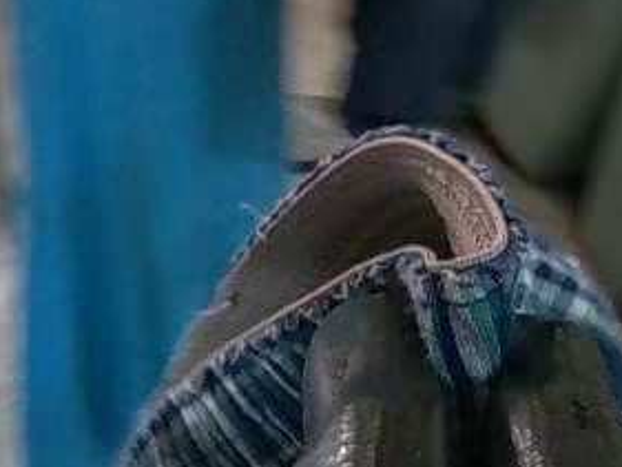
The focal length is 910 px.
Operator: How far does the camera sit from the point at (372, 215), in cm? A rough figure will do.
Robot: 12 cm
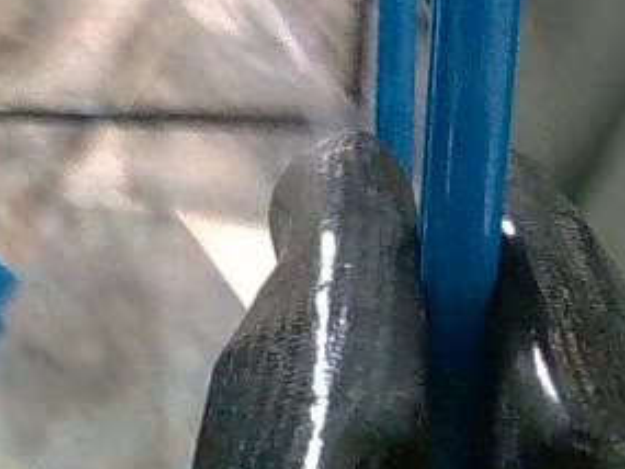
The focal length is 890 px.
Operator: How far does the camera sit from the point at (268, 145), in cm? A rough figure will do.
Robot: 86 cm
